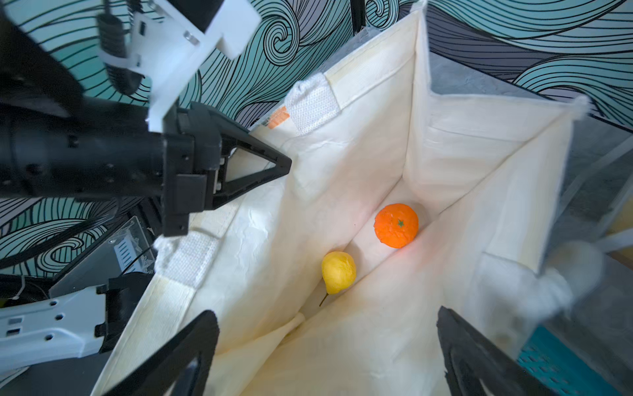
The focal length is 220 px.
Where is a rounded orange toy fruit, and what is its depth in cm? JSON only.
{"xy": [396, 224], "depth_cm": 34.3}
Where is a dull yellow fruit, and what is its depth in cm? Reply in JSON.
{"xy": [337, 264], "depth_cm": 33.9}
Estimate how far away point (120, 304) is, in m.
0.28
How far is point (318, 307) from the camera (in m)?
0.36
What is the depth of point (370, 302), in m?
0.30
